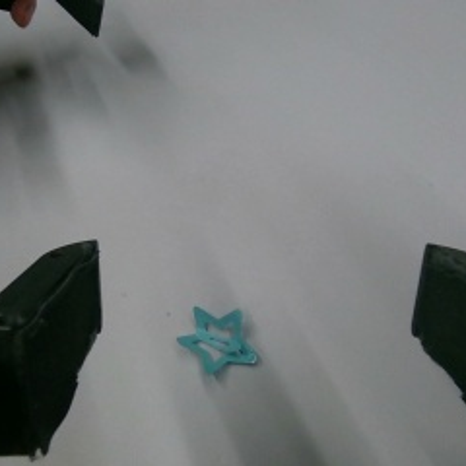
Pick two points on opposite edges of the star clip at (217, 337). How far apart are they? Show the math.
Actual span ≈ 2.2 cm
Endpoints: (185, 347), (241, 331)
Span in the image = sqrt((241 - 185)^2 + (347 - 331)^2) = 58 px
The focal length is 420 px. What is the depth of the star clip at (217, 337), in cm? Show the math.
Distance from the camera = focal length * actual span / span in the image = 420 * 2.2 / 58 = 15.9 cm
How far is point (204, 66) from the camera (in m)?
0.271
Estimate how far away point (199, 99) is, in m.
0.250
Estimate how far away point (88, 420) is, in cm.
14.8
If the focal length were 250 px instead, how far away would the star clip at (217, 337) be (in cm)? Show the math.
Distance from the camera = focal length * actual span / span in the image = 250 * 2.2 / 58 = 9.5 cm
